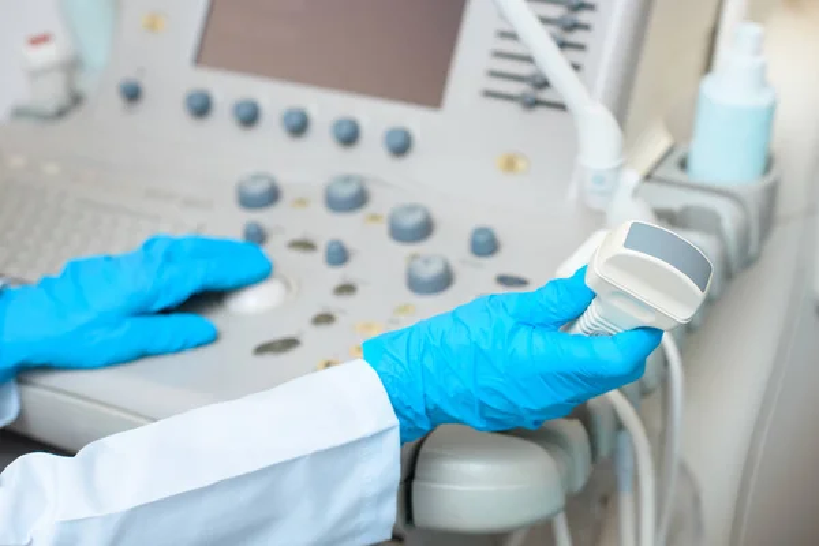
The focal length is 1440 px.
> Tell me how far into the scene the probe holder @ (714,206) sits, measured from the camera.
The camera is 101.5cm from the probe holder @ (714,206).
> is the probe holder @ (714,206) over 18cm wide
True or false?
false
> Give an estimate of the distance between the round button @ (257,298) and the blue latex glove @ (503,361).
About 23.0cm, straight-line.
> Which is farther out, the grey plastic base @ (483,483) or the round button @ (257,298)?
The round button is deeper.
